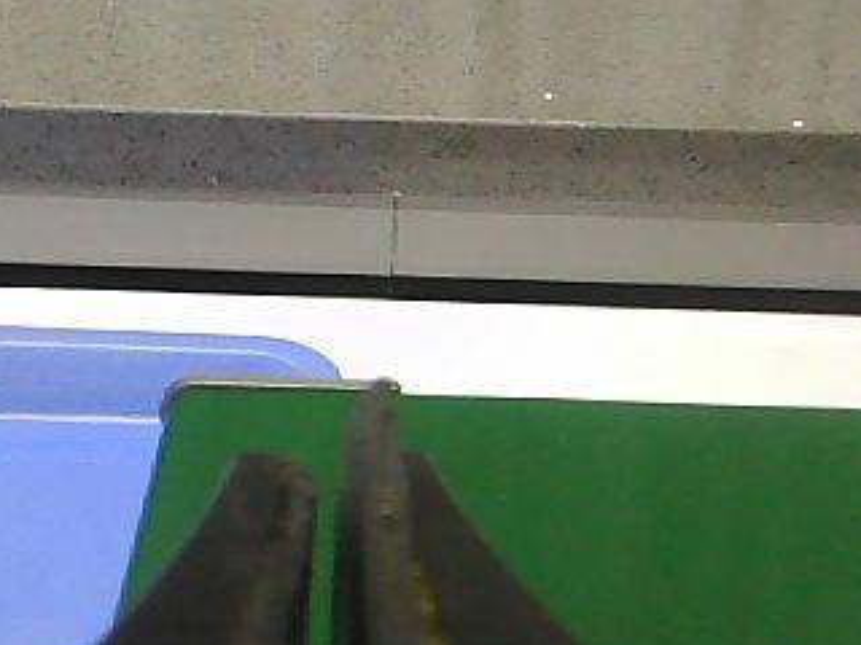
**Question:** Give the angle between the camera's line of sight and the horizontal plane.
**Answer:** 31 degrees

